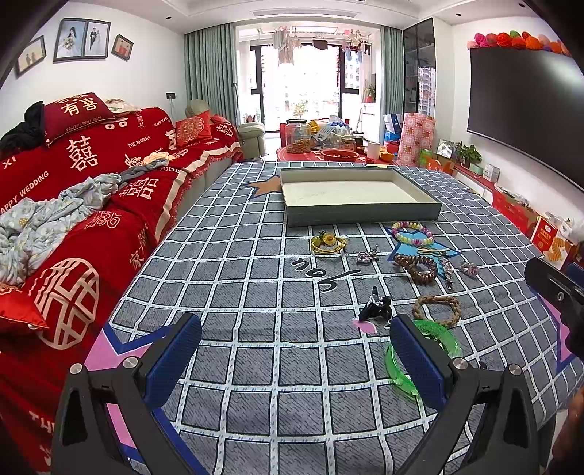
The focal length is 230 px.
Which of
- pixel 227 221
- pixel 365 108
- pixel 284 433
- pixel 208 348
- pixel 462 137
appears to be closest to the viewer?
pixel 284 433

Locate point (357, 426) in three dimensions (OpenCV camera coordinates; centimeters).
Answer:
(4.6, 12.7, 12.1)

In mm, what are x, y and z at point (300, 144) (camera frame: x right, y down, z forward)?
(38, -639, 1256)

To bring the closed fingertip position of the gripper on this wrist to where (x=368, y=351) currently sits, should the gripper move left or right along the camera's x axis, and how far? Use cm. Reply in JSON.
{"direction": "right", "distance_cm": 6.4}

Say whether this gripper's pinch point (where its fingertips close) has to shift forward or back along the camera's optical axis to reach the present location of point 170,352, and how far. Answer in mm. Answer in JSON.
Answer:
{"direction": "back", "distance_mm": 58}

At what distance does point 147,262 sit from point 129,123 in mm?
1809

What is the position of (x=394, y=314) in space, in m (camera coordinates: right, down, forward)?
(0.101, 0.065, 0.206)

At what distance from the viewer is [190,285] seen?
248mm

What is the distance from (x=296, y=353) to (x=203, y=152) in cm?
172.3

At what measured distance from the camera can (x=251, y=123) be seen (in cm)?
275.4

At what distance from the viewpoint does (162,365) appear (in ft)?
0.213

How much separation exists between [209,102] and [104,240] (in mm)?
3160

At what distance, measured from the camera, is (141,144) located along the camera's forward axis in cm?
137.8

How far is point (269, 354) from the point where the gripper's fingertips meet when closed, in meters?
0.075

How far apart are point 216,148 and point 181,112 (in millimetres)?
1657

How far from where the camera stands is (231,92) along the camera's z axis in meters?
2.707

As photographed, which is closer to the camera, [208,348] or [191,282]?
[208,348]

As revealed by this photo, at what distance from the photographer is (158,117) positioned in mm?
1644

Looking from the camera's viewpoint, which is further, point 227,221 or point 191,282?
point 227,221

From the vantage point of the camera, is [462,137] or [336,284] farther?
[462,137]

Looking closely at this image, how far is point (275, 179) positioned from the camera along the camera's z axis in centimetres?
52.6

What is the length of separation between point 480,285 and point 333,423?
0.824 ft

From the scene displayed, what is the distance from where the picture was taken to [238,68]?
2.552 m

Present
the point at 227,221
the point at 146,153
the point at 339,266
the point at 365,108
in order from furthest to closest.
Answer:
the point at 365,108, the point at 146,153, the point at 227,221, the point at 339,266

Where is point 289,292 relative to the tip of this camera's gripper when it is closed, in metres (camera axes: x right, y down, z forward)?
(-0.005, 0.010, 0.107)

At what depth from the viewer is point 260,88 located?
3.747m

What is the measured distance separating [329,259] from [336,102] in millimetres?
4936
